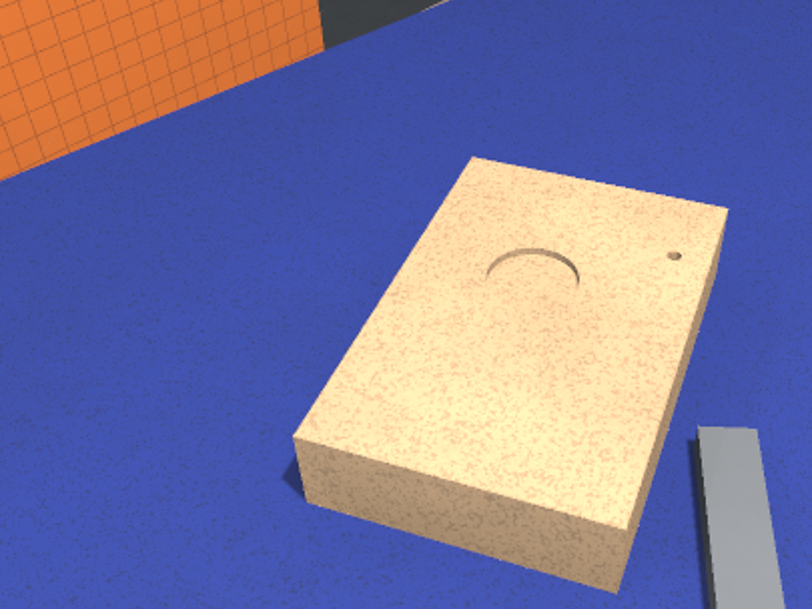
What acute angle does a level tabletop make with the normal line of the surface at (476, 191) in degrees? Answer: about 90 deg
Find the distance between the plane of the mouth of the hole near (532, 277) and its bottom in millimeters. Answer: about 3 mm
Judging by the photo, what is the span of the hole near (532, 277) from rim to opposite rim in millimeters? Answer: about 34 mm
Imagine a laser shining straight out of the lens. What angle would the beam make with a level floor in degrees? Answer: about 42 deg
